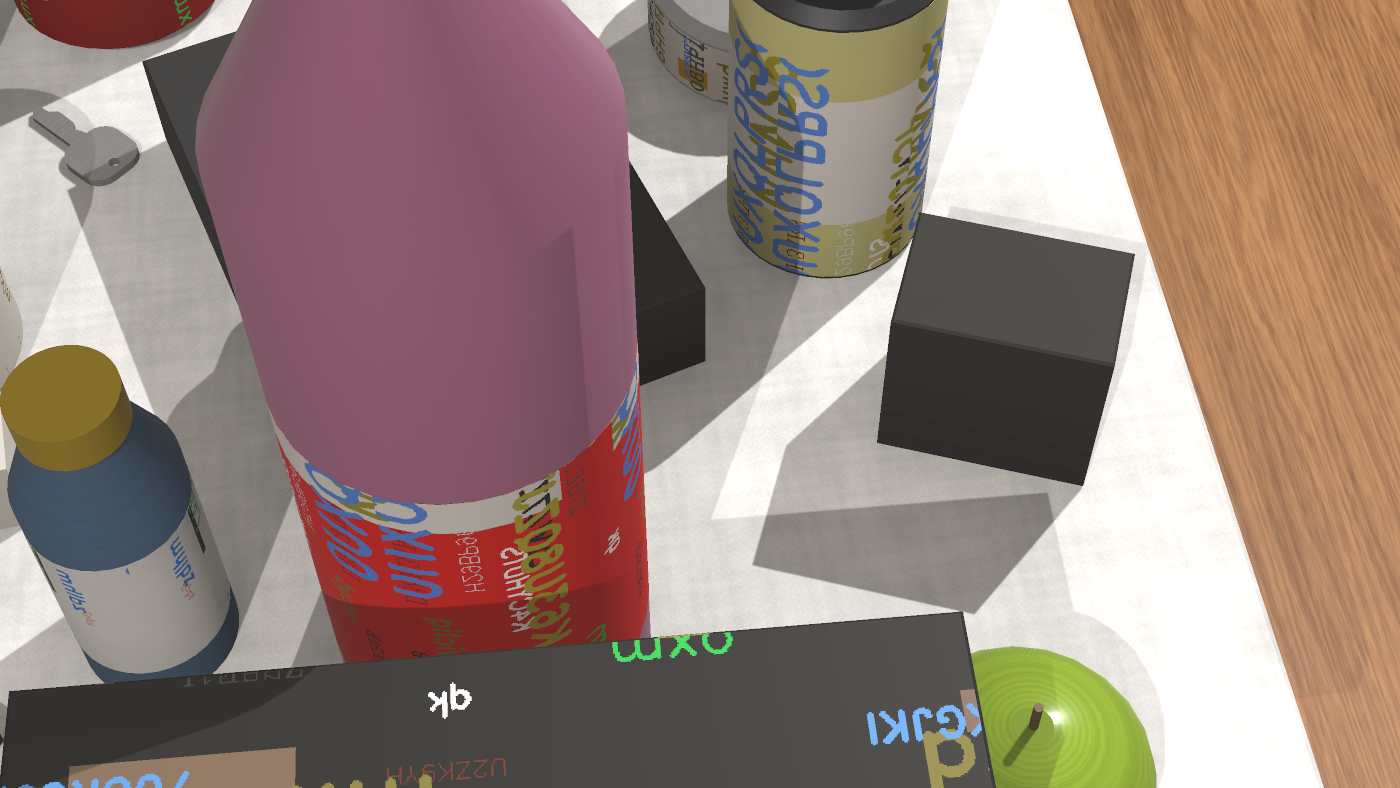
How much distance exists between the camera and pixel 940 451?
2.178 feet

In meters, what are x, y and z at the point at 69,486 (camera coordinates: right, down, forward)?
(-0.160, 0.023, 0.541)

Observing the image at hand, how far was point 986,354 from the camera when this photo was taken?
2.029ft

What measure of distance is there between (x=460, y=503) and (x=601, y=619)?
0.278 ft

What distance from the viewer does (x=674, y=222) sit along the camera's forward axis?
2.370 feet

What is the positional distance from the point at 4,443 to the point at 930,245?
0.926 ft

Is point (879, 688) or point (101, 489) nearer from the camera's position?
point (879, 688)

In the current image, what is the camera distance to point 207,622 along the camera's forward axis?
60.6 centimetres

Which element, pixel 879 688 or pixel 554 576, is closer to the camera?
pixel 879 688

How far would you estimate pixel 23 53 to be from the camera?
76.9 cm

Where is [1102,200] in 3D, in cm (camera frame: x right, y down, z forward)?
(13.7, -6.6, 72.7)

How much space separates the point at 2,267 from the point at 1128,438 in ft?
1.23

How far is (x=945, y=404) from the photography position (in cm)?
64.3

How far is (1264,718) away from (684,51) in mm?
298

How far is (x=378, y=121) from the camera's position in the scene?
395 millimetres

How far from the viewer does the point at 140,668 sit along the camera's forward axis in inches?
23.80

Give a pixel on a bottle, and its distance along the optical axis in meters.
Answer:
(115, 521), 0.549 meters

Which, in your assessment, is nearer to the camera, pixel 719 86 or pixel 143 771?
pixel 143 771
